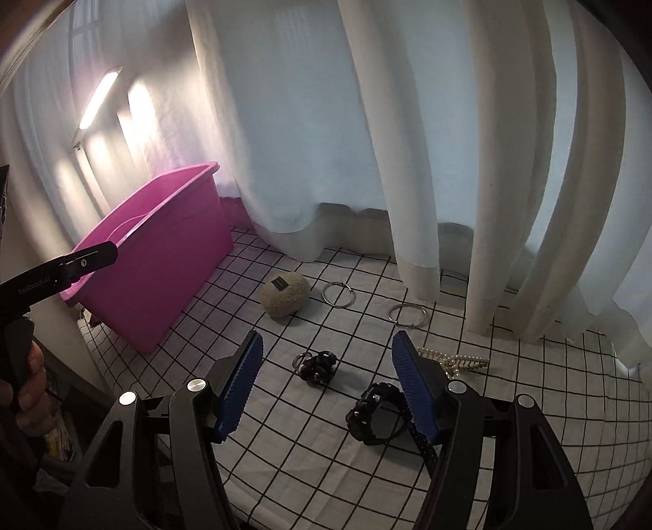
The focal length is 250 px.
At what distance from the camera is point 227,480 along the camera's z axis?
0.205m

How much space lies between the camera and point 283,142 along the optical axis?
312mm

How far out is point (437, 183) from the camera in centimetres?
30.0

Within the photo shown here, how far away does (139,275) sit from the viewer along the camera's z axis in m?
0.297

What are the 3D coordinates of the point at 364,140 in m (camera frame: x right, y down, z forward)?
(0.052, -0.192, 0.312)

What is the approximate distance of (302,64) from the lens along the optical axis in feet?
0.835

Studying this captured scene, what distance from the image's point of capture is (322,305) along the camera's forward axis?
0.374 meters

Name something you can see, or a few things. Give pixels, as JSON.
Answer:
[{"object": "black watch", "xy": [376, 415]}, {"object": "small dark keyring charm", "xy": [318, 365]}]

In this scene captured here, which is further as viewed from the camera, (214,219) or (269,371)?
(214,219)

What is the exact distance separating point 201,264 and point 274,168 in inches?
9.05

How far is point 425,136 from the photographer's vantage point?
0.648ft

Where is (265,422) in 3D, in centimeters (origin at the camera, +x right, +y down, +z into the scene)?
(-7.5, 17.4, 25.9)

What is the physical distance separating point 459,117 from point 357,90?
0.445ft

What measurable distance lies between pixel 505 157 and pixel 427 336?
9.39 inches

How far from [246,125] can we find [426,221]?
0.260 meters

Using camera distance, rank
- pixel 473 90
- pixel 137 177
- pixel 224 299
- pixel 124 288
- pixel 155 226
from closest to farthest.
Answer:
pixel 473 90
pixel 124 288
pixel 155 226
pixel 224 299
pixel 137 177

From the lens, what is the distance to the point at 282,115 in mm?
291

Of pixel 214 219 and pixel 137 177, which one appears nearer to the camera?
pixel 214 219
